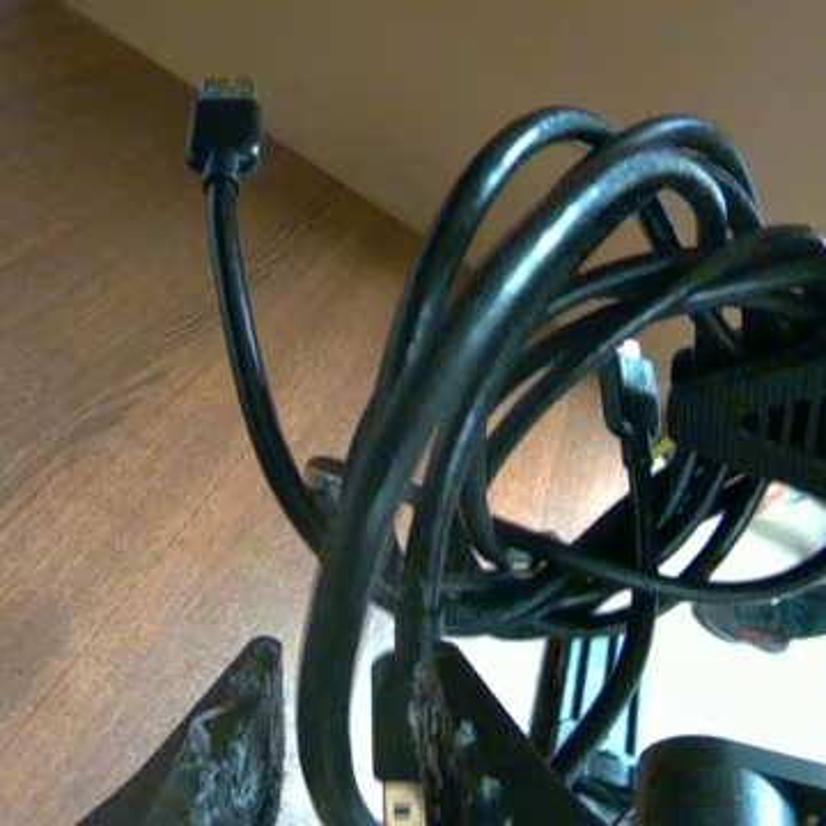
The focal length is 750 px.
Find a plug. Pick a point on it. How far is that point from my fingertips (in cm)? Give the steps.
Where the fingertips would meet: at (361, 678), depth ≈ 9.5 cm
Plug: at (226, 127), depth ≈ 15.7 cm
Ahead = object depth - fingertip depth = 15.7 - 9.5 = 6.2 cm
Right of the fingertips ≈ -2.9 cm
Down from the fingertips ≈ -9.4 cm
Distance = sqrt(ahead^2 + right^2 + down^2) = sqrt(6.2^2 + (-2.9)^2 + (-9.4)^2) = 11.6 cm
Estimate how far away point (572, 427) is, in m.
0.69
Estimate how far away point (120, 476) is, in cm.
44.0
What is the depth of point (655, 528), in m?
0.17
